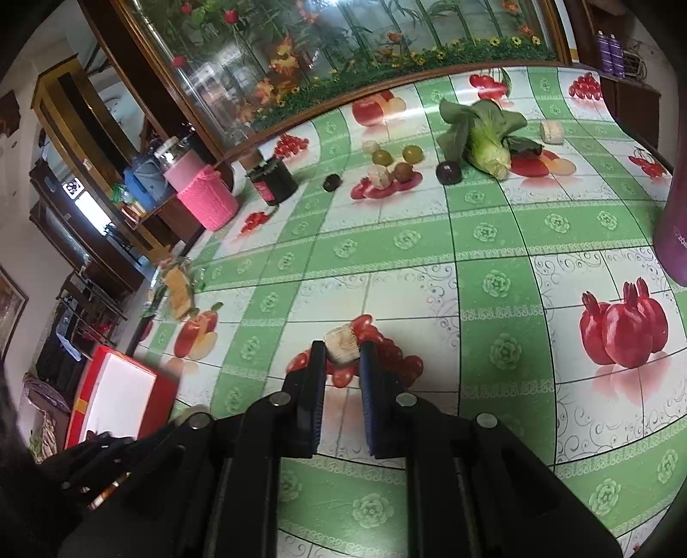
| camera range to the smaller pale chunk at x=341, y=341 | 11.9 cm |
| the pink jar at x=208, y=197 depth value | 38.2 cm |
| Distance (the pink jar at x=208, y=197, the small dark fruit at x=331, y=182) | 21.5 cm |
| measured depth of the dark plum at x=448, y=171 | 23.0 cm |
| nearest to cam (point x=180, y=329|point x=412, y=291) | Point x=412, y=291 |
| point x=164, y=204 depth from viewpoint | 126.3 cm |
